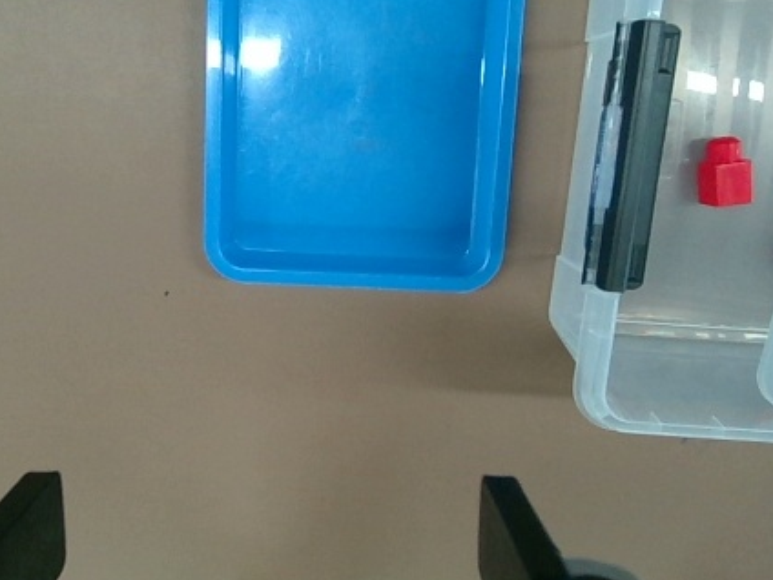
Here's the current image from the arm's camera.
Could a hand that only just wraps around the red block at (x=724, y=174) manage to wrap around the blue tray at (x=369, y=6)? no
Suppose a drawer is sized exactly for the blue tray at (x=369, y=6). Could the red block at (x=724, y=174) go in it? yes
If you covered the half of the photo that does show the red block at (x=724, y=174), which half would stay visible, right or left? left
